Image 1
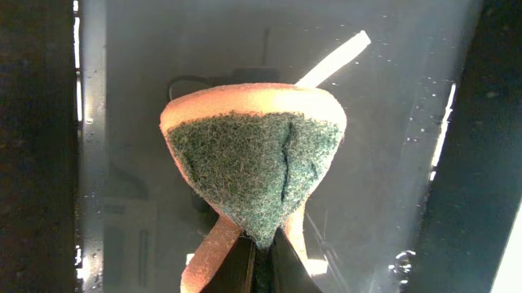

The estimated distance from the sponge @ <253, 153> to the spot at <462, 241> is 10.5cm.
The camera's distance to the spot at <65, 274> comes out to 12.5cm.
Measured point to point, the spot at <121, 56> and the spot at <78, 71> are 1.9cm apart.
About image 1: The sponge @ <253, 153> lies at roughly 8.1cm from the camera.
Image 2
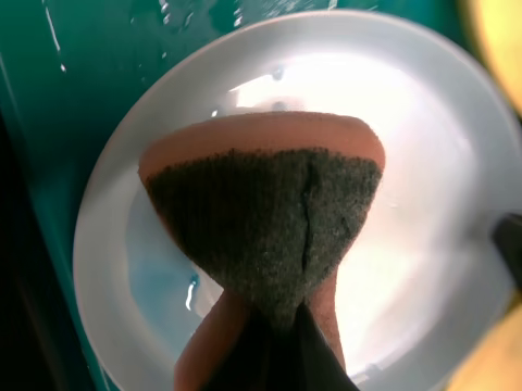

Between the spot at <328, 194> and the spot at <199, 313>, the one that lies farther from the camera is the spot at <199, 313>.
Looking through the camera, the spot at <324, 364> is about 6.2cm away.
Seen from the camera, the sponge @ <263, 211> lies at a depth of 8.1cm.
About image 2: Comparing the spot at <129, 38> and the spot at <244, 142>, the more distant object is the spot at <129, 38>.
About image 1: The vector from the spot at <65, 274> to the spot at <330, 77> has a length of 15.5cm.
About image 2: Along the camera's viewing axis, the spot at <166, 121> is 12.9cm out.
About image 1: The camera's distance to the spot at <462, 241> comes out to 11.5cm.
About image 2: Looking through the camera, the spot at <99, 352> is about 13.6cm away.
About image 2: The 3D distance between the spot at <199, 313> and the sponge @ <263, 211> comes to 9.1cm.
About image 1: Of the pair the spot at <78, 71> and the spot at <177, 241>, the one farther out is the spot at <177, 241>.
